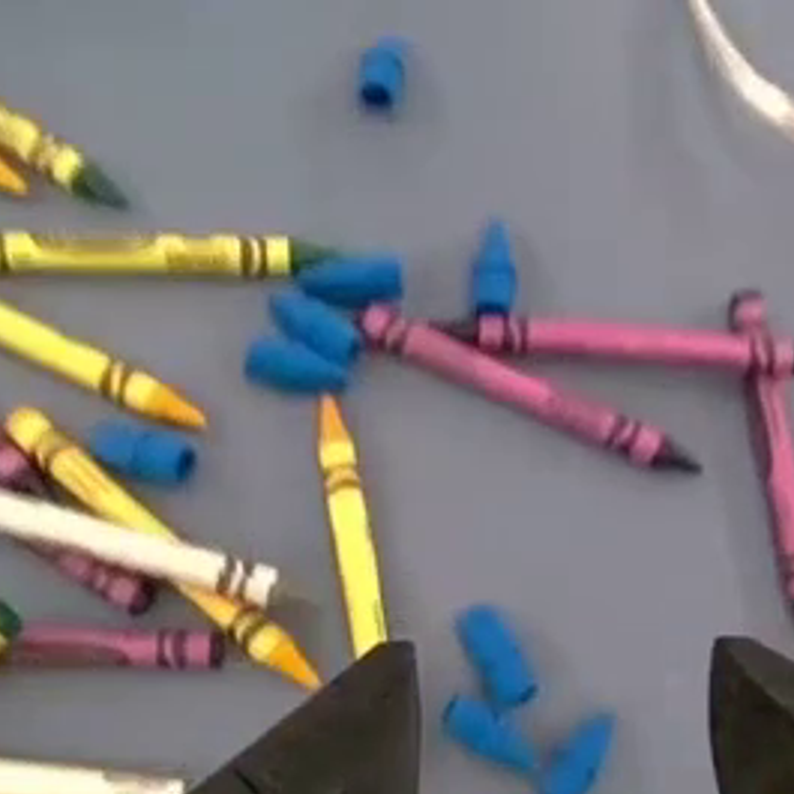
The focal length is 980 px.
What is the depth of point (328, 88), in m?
0.253
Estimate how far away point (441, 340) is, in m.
0.235
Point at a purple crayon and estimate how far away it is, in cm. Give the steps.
Pixel: (408, 340)
Edges: (361, 318), (697, 470)
Size in the image = √((697 − 361)² + (470 − 318)²) = 369 px
True size ≈ 9.0 cm
Distance = focal length × true size / size in the image = 980 × 9.0 / 369 = 23.9 cm
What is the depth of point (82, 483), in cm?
21.7
